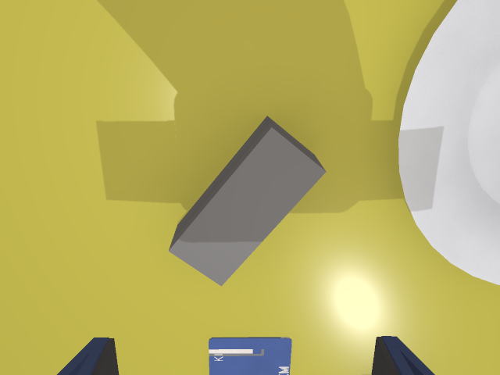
Q1. To get the block seen at x=245, y=201 straight ahead of the gripper, up or down in its camera view?
A1. Up

Q2. To get the point at x=101, y=104 straight ahead of the gripper, up or down in its camera view?
A2. Up

Q3. To get the point at x=64, y=157 straight ahead of the gripper, up or down in its camera view?
A3. Up

Q4. The block seen at x=245, y=201: still ahead of the fingertips after they advance 7 cm in the direction they face?
A4. Yes

Q5. What is the forward (approach-axis) distance from the jaw tips to the point at x=101, y=104?
A5. 11.5 cm

Q6. Distance from the jaw tips to the point at x=64, y=157 along the approach axis?
A6. 11.5 cm

